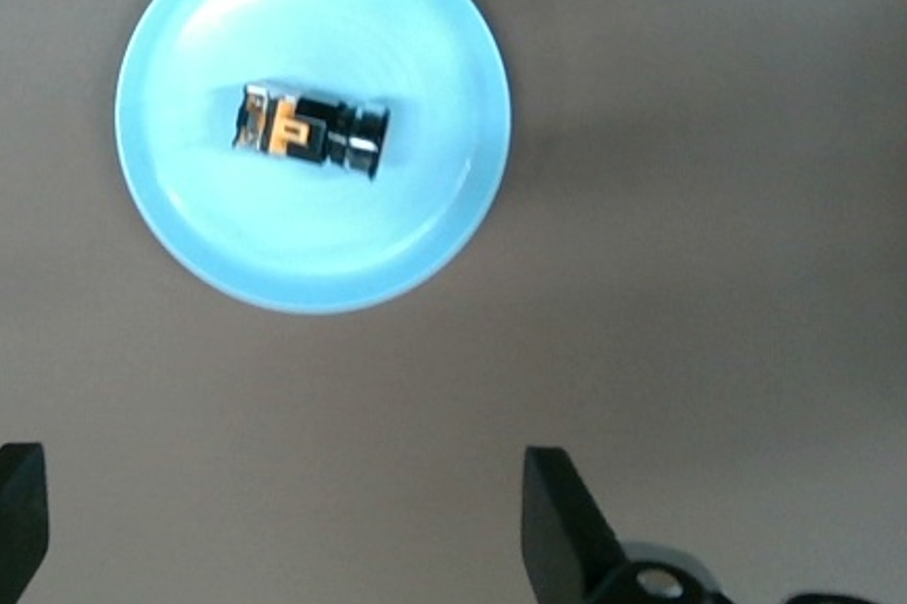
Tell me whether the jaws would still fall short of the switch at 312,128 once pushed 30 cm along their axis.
no
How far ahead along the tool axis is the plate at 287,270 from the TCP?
9.6 in
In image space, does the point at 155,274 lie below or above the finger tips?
above
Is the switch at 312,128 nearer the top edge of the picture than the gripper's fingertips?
yes
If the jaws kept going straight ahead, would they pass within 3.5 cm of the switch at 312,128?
no
